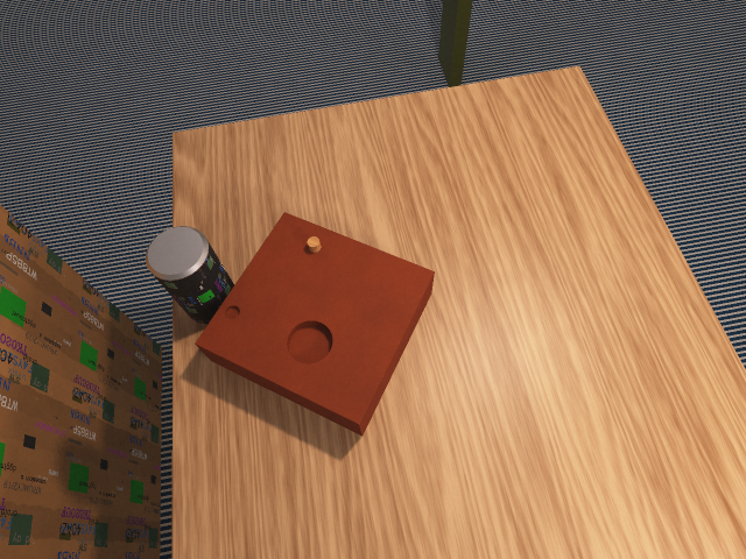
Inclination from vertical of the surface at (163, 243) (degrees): 90
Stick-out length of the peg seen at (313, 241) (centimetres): 1.2
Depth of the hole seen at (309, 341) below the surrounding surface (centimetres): 1.2
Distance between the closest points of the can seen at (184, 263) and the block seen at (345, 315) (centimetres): 1.1
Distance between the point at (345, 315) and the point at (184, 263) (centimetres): 17.6
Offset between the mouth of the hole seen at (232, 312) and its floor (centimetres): 0.5
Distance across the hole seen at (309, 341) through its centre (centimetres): 4.9
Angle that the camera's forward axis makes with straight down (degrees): 28
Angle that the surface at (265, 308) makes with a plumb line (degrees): 90
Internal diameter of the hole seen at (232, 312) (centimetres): 1.7
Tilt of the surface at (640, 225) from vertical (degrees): 90
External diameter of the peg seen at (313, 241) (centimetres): 1.4
